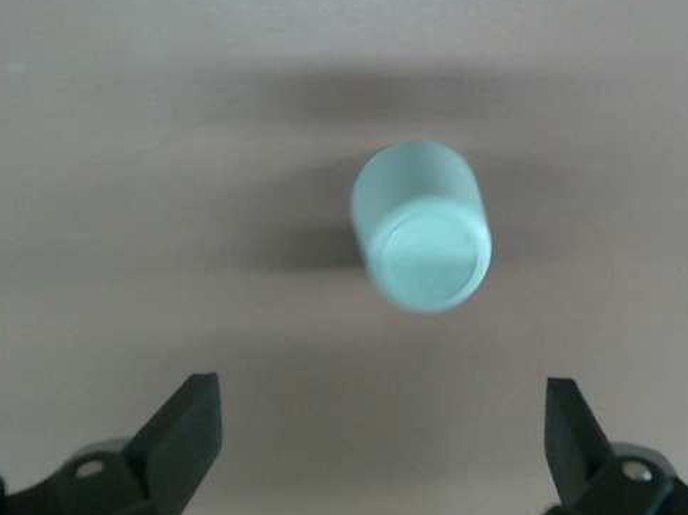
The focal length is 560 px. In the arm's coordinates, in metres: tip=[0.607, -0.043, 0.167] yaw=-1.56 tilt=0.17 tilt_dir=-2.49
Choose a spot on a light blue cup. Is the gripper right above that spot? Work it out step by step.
Light blue cup: at (419, 223)
Going straight down, the gripper lands at: (379, 274)
Gap right in the picture ≈ 0.019 m
Gap up in the picture ≈ 0.024 m
Picture right, in the arm's axes = (cos(yaw), sin(yaw)) = (cos(-1.56), sin(-1.56)) = (0.011, -1.000)
Picture up, in the arm's axes = (-sin(yaw), cos(yaw)) = (1.000, 0.011)
Move = gap right · picture right + gap up · picture up = 0.019 · (0.011, -1.000) + 0.024 · (1.000, 0.011) = (0.024, -0.019) m
New position = tip + move = (0.607, -0.043) + (0.024, -0.019) = (0.631, -0.062) m
Length of the move = √(0.024² + (-0.019)²) = 0.031 m
Lined up (within 0.02 m)? 0.031 ≥ 0.02, so no
